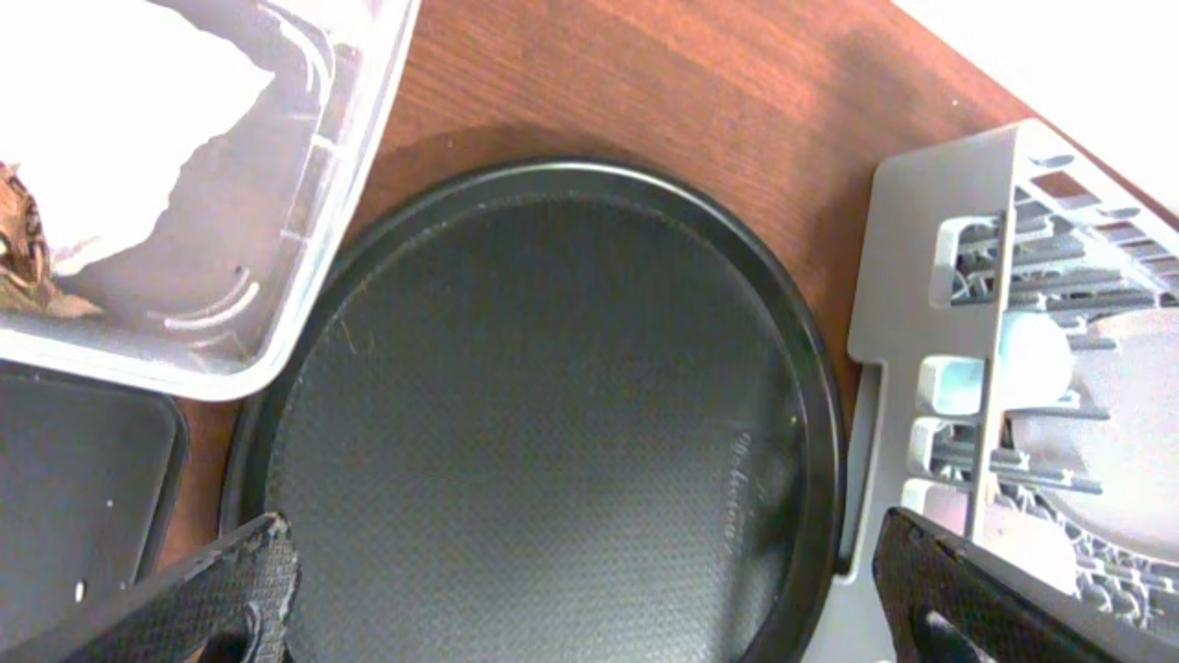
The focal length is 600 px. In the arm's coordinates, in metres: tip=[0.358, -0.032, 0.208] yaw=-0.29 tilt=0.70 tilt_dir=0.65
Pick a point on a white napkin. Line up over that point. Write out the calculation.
White napkin: at (129, 85)
Spot straight below the gripper: (389, 437)
Gap right in the image ≈ -0.104 m
Gap up in the image ≈ 0.137 m
Image right, in the arm's axes = (cos(yaw), sin(yaw)) = (cos(-0.29), sin(-0.29)) = (0.958, -0.286)
Image up, in the arm's axes = (-sin(yaw), cos(yaw)) = (0.286, 0.958)
Move = gap right × image right + gap up × image up = -0.104 × (0.958, -0.286) + 0.137 × (0.286, 0.958) = (-0.060, 0.161) m
Target = tip + move = (0.358, -0.032) + (-0.060, 0.161) = (0.298, 0.129) m
Distance to move = √((-0.060)² + 0.161²) = 0.172 m
Lined up already (within 0.02 m)? 0.172 ≥ 0.02, so no
